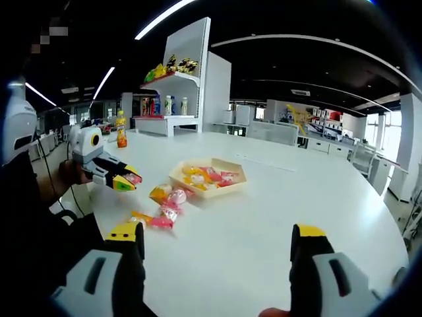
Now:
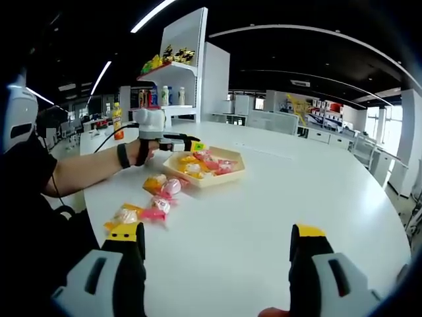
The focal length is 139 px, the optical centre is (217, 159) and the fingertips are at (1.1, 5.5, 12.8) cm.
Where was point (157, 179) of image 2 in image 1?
[163, 189]
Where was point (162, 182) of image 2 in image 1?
[168, 192]
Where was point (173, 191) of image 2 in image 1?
[179, 201]
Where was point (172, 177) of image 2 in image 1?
[177, 188]
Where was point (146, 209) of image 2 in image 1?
[155, 218]
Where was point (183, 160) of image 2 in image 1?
[188, 172]
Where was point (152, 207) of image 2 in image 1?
[161, 215]
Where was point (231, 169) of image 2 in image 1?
[234, 181]
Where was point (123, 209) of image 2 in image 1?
[132, 217]
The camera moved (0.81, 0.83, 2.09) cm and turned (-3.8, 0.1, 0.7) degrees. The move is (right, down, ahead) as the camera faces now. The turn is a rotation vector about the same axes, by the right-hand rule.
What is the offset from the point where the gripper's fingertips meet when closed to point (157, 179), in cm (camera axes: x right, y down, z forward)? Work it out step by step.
Match in image 1: (163, 189)
Lens distortion: small
With the camera's turn undone = (163, 189) rotated by (3.8, -0.1, -0.7) degrees = (164, 180)
Shift in x = 164 - 157 = 7 px, too small to triangulate
Depth by eye ≈ 27.5 cm
Right of the camera ≈ -12.8 cm
Down from the camera ≈ 4.3 cm
From the fingertips = (right, down, depth) - fingertips = (-12.8, 4.3, 27.5) - (1.1, 5.5, 12.8) = (-13.9, -1.2, 14.7) cm
Is that point where the fingertips would close? no
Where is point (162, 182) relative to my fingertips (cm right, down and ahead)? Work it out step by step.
Match in image 1: (168, 192)
Lens distortion: small
With the camera's turn undone = (168, 192) rotated by (3.8, -0.1, -0.7) degrees = (169, 183)
Shift in x = 169 - 162 = 7 px, too small to triangulate
Depth by eye ≈ 27.3 cm
Right of the camera ≈ -11.5 cm
Down from the camera ≈ 4.9 cm
From the fingertips = (right, down, depth) - fingertips = (-11.5, 4.9, 27.3) - (1.1, 5.5, 12.8) = (-12.6, -0.6, 14.5) cm
Is that point where the fingertips would close? no
